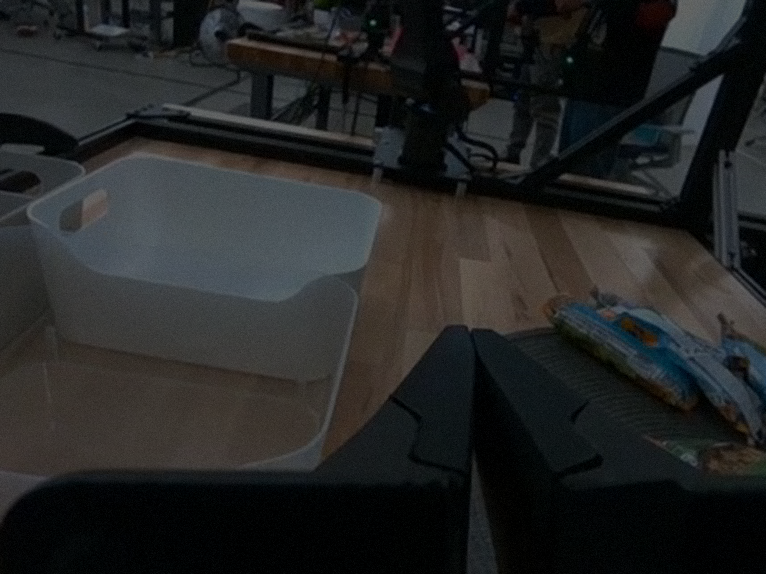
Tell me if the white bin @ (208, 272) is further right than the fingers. no
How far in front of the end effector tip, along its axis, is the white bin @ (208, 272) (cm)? approximately 31.1 centimetres
